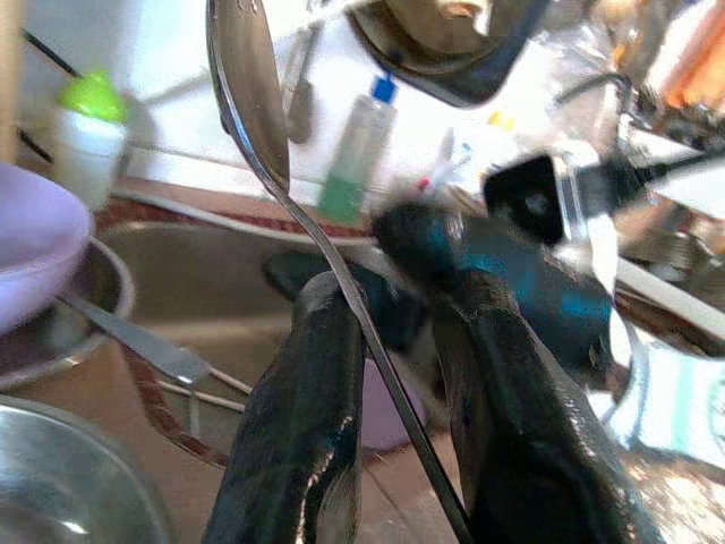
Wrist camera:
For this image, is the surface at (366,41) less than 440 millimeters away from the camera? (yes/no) No.
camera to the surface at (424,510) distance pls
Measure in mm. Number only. 250
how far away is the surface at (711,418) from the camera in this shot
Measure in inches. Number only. 7.8
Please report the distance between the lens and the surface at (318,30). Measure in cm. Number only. 54.3
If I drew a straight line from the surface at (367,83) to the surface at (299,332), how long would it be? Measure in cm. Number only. 61.3
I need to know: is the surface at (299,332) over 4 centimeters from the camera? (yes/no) Yes.
